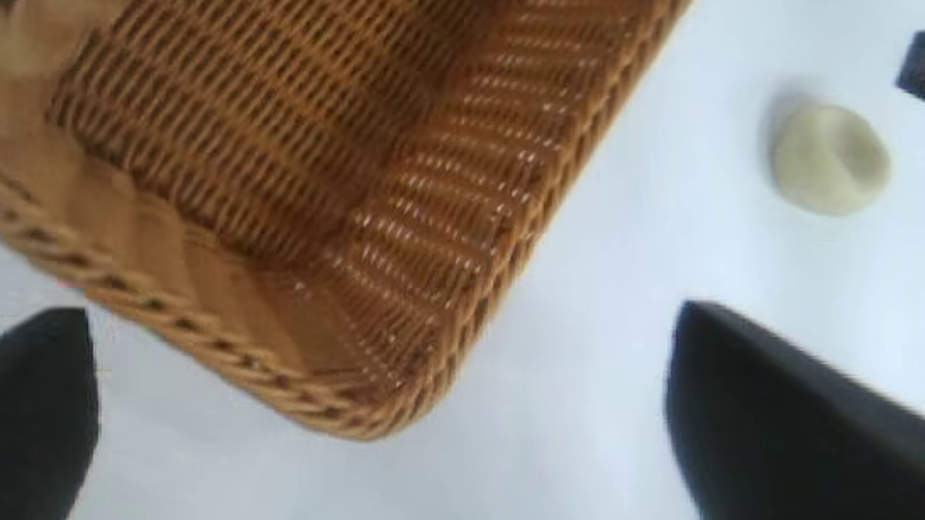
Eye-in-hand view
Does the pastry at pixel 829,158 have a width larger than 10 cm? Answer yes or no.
No.
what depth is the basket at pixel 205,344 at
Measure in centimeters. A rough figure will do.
Roughly 25 cm.
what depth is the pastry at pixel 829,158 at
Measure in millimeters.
Roughly 473 mm.
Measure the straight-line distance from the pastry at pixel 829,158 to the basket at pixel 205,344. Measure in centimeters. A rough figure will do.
Roughly 37 cm.
